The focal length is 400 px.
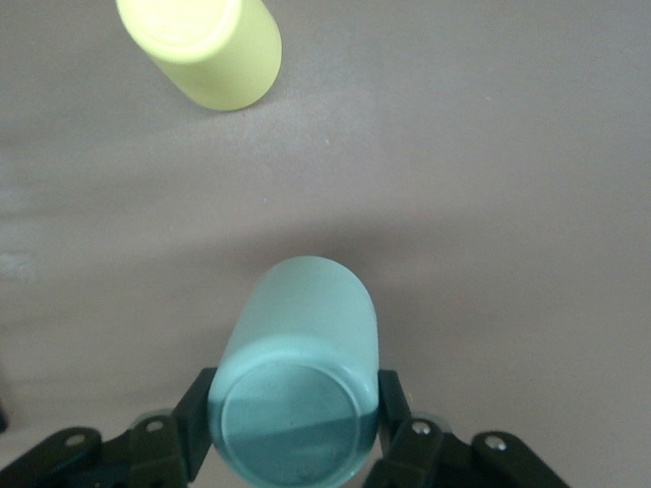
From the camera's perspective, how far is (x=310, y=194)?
27.0 cm

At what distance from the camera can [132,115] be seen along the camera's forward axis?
261 millimetres

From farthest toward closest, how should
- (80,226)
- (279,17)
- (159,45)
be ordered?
(80,226) → (279,17) → (159,45)

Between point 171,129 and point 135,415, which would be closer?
point 171,129

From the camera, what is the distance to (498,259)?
27.9 centimetres

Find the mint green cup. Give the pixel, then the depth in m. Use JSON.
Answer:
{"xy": [295, 377], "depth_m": 0.121}

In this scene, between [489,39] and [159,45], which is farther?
[489,39]

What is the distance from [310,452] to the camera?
0.407ft

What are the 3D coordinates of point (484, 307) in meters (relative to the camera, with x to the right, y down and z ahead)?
(0.114, 0.045, 0.285)

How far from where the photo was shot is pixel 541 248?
0.278 meters

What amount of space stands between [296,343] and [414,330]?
18.4cm

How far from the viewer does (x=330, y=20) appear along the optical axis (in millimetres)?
252

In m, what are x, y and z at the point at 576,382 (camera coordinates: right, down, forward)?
(0.188, 0.104, 0.295)

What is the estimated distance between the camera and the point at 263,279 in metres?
0.194

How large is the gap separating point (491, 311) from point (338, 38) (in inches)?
8.54

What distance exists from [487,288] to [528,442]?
0.131 m

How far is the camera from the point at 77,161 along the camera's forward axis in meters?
0.266

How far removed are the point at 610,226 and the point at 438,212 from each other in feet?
0.403
